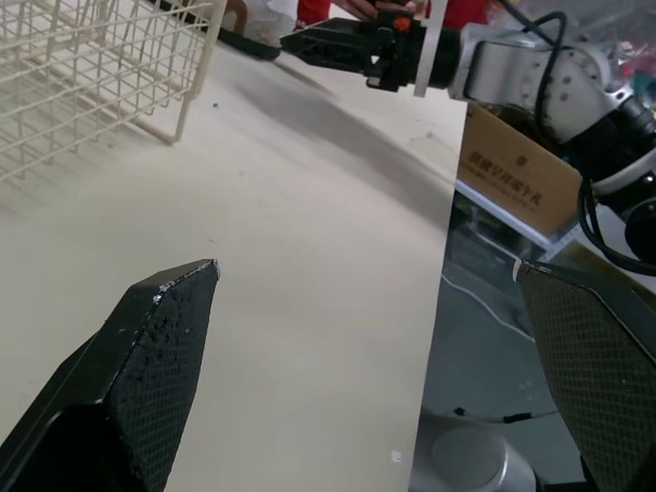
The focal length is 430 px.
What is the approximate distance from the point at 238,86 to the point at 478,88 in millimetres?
188

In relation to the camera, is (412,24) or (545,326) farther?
(412,24)

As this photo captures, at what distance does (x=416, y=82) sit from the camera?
1.125 feet

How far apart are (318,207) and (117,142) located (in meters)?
0.119

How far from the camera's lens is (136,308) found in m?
0.069

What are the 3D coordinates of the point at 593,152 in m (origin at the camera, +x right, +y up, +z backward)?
(0.201, 0.071, -0.319)

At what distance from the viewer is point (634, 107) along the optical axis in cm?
30.1

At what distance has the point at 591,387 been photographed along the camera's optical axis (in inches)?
2.83

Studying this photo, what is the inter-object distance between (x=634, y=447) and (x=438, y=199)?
11.69 inches

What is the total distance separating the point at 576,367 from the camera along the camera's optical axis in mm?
77

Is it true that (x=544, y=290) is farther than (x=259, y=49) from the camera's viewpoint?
No

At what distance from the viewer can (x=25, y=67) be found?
0.219 m

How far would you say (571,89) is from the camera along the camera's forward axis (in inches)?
12.04

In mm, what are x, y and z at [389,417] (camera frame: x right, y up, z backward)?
(28, -77, -192)

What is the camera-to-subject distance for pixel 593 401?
7.1cm

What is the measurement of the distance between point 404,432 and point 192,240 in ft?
0.436

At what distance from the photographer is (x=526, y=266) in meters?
0.100

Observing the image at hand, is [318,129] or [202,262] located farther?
[318,129]

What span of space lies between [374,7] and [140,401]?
0.408 meters

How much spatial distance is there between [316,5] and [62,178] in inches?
11.34

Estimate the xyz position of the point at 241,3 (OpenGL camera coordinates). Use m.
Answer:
(-0.069, 0.193, -0.336)
